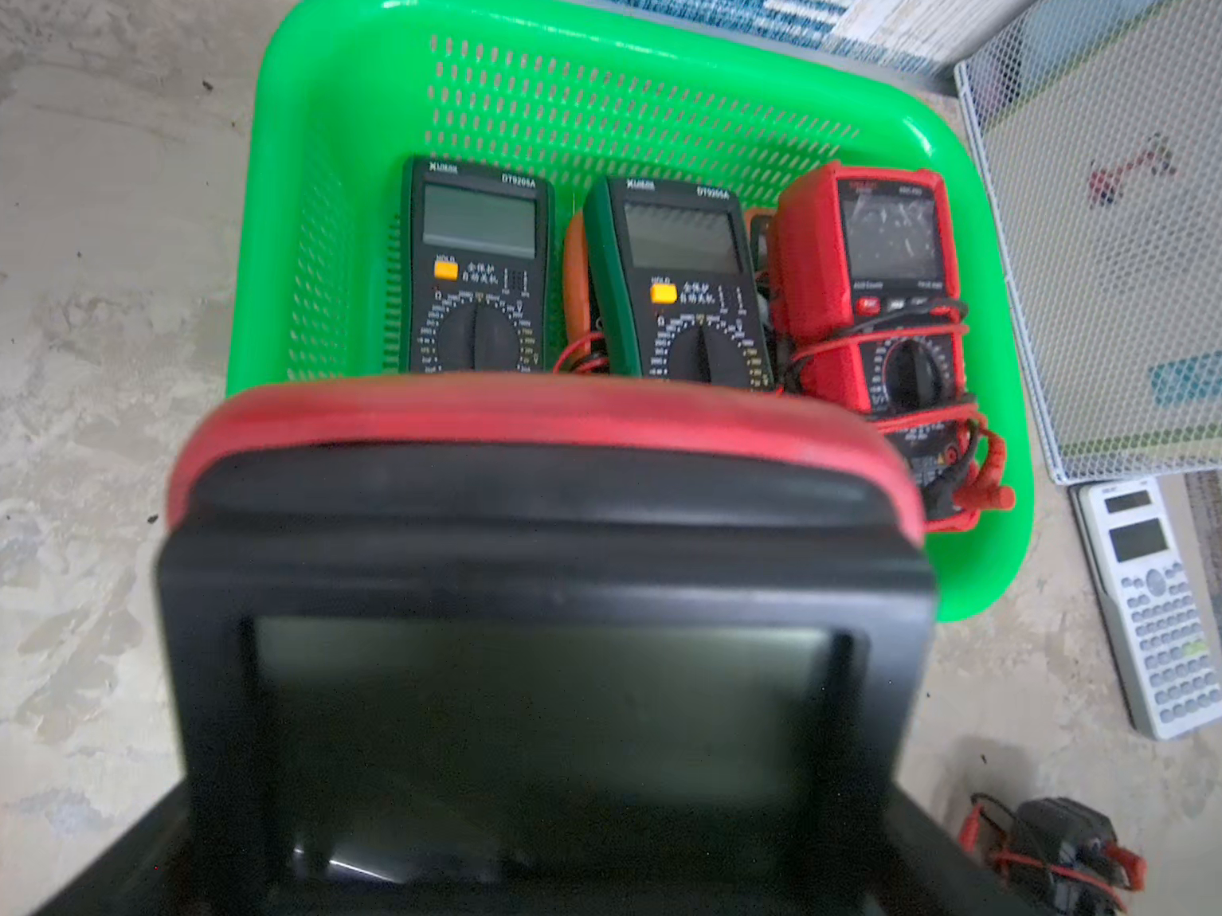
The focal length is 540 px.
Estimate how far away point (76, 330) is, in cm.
26.1
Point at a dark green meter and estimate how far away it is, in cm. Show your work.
Pixel: (478, 268)
Edge pixels: (409, 265), (546, 266)
Span in pixels = √((546 − 409)² + (266 − 265)²) = 137 px
Real span ≈ 7.2 cm
Depth = focal length × real span / span in pixels = 540 × 7.2 / 137 = 28.4 cm
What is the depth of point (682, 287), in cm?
25.4
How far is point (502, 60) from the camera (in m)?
0.24
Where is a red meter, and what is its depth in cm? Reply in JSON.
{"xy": [870, 292], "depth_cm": 24.4}
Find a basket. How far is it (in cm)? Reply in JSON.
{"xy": [268, 185], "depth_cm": 19.9}
